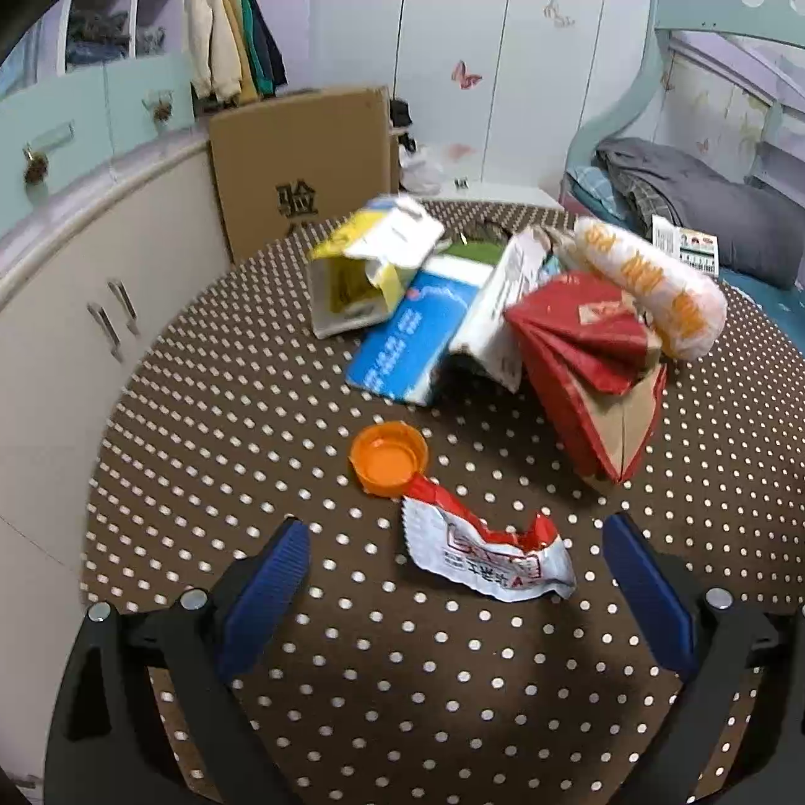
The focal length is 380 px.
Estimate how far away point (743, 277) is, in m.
1.075
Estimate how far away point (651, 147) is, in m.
1.180
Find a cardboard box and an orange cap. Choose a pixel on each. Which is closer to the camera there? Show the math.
Cardboard box: at (301, 158), depth ≈ 70.9 cm
Orange cap: at (387, 454), depth ≈ 15.4 cm
Depths: 15.4 < 70.9
Answer: orange cap
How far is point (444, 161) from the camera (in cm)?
136.1
